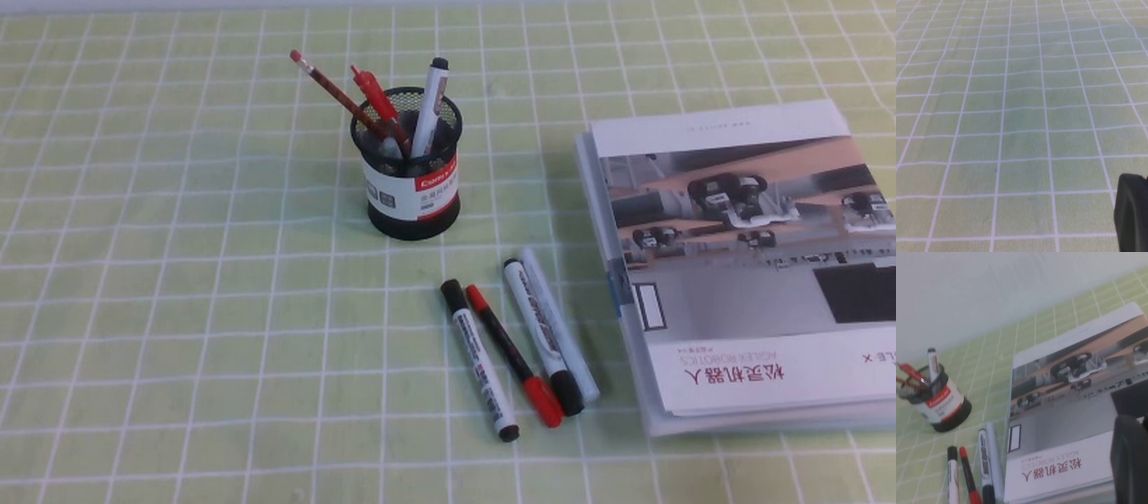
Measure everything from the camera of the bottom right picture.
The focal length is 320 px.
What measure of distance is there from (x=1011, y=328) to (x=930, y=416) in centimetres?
33.3

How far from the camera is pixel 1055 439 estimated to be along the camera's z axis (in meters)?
0.35

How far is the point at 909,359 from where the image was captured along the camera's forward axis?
904 mm

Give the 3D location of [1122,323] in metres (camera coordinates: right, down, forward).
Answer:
(0.145, -0.079, 0.462)

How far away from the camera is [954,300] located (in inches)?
30.67

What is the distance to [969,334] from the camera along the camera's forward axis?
84.0cm

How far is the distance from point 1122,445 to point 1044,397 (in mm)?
314

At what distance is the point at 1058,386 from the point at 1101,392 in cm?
6.4

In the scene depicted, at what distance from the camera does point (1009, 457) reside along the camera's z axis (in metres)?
0.36

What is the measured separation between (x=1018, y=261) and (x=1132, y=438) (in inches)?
26.60

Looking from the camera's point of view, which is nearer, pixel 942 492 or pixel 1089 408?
pixel 1089 408

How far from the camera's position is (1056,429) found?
364 mm

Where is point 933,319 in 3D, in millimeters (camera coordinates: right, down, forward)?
(-228, -150, 817)

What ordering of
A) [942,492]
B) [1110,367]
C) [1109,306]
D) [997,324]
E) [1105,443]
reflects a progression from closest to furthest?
1. [1105,443]
2. [1110,367]
3. [942,492]
4. [1109,306]
5. [997,324]

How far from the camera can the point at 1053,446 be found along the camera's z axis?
0.35 metres

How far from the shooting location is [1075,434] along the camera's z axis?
0.35 metres

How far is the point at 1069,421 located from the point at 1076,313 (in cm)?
37.7

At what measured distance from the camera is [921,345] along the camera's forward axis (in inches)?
34.32

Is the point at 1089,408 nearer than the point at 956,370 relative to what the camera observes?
Yes

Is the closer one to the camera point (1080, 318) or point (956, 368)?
point (1080, 318)

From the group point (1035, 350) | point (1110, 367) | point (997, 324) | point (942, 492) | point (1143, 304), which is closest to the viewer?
point (1110, 367)

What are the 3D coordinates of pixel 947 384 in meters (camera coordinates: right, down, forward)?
(-0.129, 0.012, 0.547)

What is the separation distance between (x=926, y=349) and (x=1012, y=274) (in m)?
0.32
